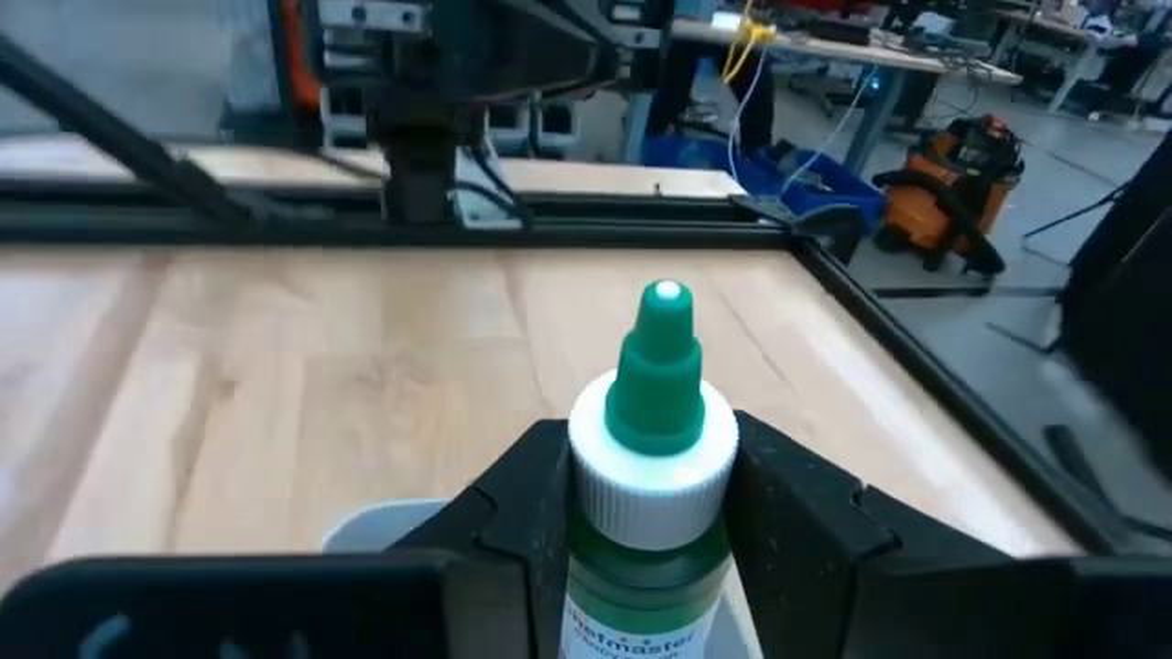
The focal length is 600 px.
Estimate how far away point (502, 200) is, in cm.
50.5
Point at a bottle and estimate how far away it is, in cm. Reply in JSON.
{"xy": [652, 421], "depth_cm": 8.6}
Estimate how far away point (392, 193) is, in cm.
46.8
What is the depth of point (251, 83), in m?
2.198
